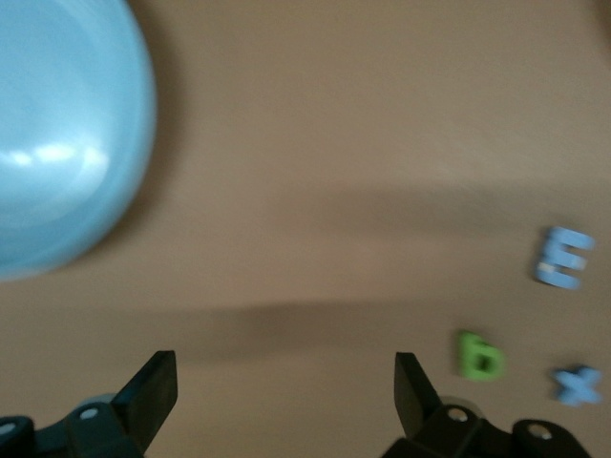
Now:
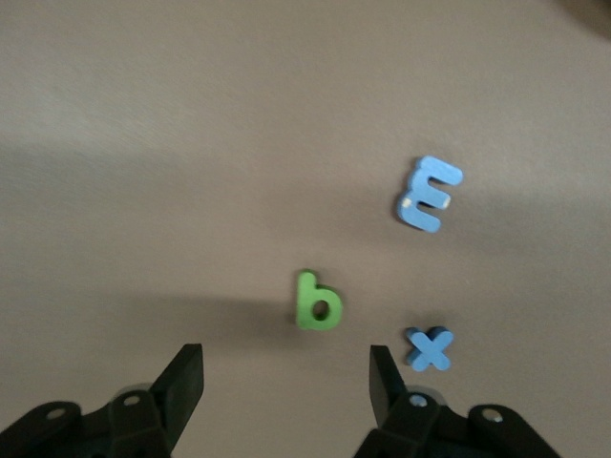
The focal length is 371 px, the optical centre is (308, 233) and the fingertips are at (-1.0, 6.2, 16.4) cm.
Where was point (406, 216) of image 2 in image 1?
[545, 277]
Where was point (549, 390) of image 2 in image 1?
out of view
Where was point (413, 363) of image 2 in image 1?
[561, 397]
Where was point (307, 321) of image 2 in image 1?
[472, 372]
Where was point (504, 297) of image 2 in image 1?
out of view
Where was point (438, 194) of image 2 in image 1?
[571, 257]
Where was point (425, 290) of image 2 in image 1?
[568, 336]
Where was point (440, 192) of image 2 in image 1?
[573, 255]
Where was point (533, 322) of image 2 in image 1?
out of view
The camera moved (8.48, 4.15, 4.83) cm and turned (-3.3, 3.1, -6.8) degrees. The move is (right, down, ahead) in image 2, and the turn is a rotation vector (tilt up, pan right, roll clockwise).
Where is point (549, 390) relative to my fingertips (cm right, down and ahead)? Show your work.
In image 1: out of view, so can't triangulate
Depth by eye ≈ 22.6 cm
Right of the camera ≈ 14.8 cm
Down from the camera ≈ 9.7 cm
Offset = (right, down, depth) - fingertips = (14.8, 9.7, 22.6) - (-1.0, 6.2, 16.4) = (15.8, 3.5, 6.2) cm
Between the fingers? no
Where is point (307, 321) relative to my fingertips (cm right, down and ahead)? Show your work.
In image 1: (472, 372)
Lens distortion: small
Without the rotation = (472, 372) rotated by (3.3, -3.1, 6.8) degrees = (430, 362)
Parallax in x = 430 - 307 = 123 px
Pixels from centre = 430 - 308 = 122 px
Depth = (focal length · move right - pixels from centre · move ahead) / parallax = (371 · 8.48 - 122 · 4.83) / 123 = (3146.08 - 589.26) / 123 = 2556.82 / 123 = 20.8 cm
Right of the camera = (x - centre x) · depth / focal length = (307 - 308) · 20.8 / 371 = -0.1 cm
Down from the camera = (y - centre y) · depth / focal length = (321 - 233) · 20.8 / 371 = 4.9 cm
Offset = (right, down, depth) - fingertips = (-0.1, 4.9, 20.8) - (-1.0, 6.2, 16.4) = (0.9, -1.3, 4.4) cm
Between the fingers? no
